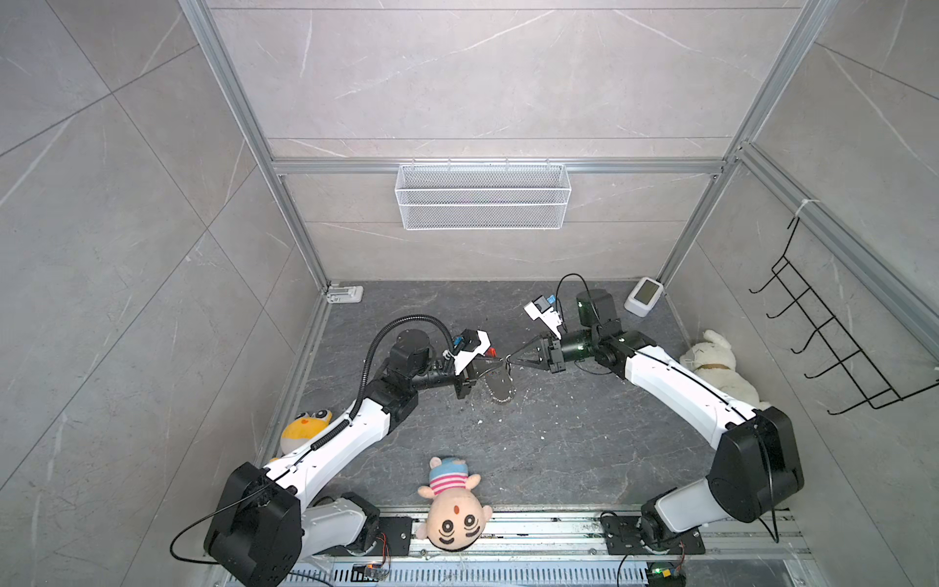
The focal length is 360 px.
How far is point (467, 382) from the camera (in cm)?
64.9
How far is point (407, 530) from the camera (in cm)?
75.4
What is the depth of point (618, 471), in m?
0.840
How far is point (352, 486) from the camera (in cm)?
81.3
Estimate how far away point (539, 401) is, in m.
0.950
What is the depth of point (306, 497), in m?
0.443
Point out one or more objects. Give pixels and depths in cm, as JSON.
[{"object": "white digital clock device", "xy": [648, 291], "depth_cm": 114.9}, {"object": "white wire mesh basket", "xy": [540, 202], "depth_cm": 89.9}, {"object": "plush doll striped hat", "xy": [457, 517], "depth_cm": 70.2}]
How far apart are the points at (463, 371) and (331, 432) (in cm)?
24.2
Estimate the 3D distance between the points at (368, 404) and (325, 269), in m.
0.808
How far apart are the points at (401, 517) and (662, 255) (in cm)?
109.7
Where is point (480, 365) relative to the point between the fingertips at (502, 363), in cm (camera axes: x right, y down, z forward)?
-4.5, -0.3, -4.5
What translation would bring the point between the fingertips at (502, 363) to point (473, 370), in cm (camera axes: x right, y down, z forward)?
-5.7, 0.6, -5.7
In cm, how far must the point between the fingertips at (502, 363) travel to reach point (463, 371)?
10.3
